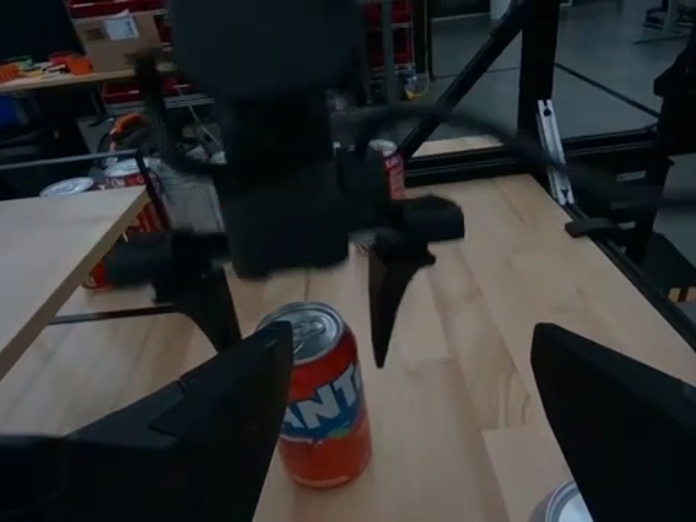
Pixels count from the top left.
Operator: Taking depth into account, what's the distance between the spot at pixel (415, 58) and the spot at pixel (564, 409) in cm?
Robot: 403.4
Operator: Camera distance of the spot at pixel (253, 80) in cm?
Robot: 15.0
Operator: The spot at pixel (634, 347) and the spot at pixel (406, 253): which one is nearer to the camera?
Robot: spot at pixel (406, 253)
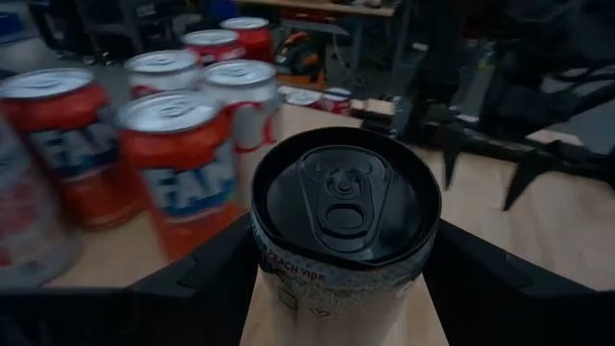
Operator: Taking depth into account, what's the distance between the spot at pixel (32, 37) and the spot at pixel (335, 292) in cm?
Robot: 490.3
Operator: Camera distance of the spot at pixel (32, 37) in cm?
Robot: 348.8
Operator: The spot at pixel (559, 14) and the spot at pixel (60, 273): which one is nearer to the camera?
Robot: spot at pixel (60, 273)
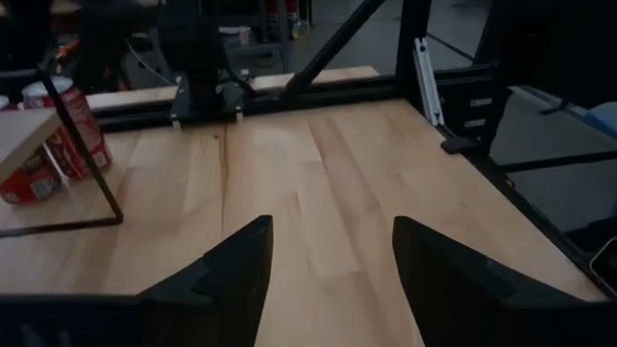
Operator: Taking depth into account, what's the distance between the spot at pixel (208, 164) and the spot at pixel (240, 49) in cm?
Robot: 249.1
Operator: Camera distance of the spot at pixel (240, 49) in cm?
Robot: 271.0
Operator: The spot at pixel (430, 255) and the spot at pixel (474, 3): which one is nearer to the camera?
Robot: spot at pixel (430, 255)
